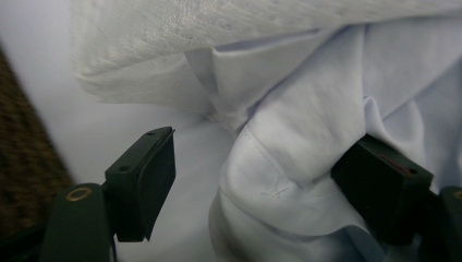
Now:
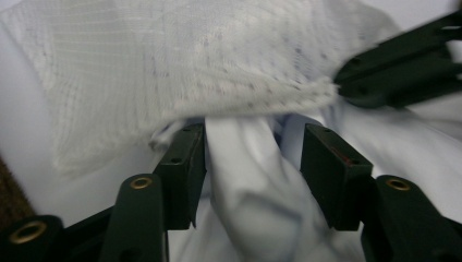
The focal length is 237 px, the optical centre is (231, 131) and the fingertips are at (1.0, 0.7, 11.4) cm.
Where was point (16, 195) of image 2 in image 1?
[37, 137]
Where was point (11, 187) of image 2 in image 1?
[31, 125]
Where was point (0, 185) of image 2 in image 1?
[17, 121]
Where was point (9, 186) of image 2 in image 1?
[28, 123]
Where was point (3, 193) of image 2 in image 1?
[19, 133]
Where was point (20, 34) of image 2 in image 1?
out of view
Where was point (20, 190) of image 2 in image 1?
[41, 126]
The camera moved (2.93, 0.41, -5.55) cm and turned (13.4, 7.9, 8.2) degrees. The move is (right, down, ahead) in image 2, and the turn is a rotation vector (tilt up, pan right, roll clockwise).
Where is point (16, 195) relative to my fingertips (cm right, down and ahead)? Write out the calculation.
In image 1: (37, 137)
Lens distortion: small
Corrected for the turn = (37, 137) rotated by (-13.4, -7.9, -8.2) degrees = (-30, 235)
Disparity in x = -30 - 16 = -46 px
Pixels from centre = -30 - 231 = -261 px
Depth = (focal length * move right - pixels from centre * move ahead) / disparity = (237 * 2.93 - (-261) * (-5.55)) / (-46) = (694.41 - 1448.55) / (-46) = -754.14 / (-46) = 16.4 cm
Right of the camera = (x - centre x) * depth / focal length = (16 - 231) * 16.4 / 237 = -14.9 cm
Down from the camera = (y - centre y) * depth / focal length = (195 - 131) * 16.4 / 237 = 4.4 cm
Offset = (right, down, depth) - fingertips = (-14.9, 4.4, 16.4) - (1.0, 0.7, 11.4) = (-15.9, 3.7, 5.0) cm
Would closing now pinch that exact spot? no
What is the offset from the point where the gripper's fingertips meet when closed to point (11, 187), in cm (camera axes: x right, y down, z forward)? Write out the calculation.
In image 1: (31, 125)
Lens distortion: small
Corrected for the turn = (31, 125) rotated by (-13.4, -7.9, -8.2) degrees = (-37, 222)
Disparity in x = -37 - 11 = -48 px
Pixels from centre = -37 - 231 = -268 px
Depth = (focal length * move right - pixels from centre * move ahead) / disparity = (237 * 2.93 - (-268) * (-5.55)) / (-48) = (694.41 - 1487.4) / (-48) = -792.99 / (-48) = 16.5 cm
Right of the camera = (x - centre x) * depth / focal length = (11 - 231) * 16.5 / 237 = -15.3 cm
Down from the camera = (y - centre y) * depth / focal length = (187 - 131) * 16.5 / 237 = 3.9 cm
Offset = (right, down, depth) - fingertips = (-15.3, 3.9, 16.5) - (1.0, 0.7, 11.4) = (-16.3, 3.2, 5.1) cm
Would closing now pinch that exact spot? no
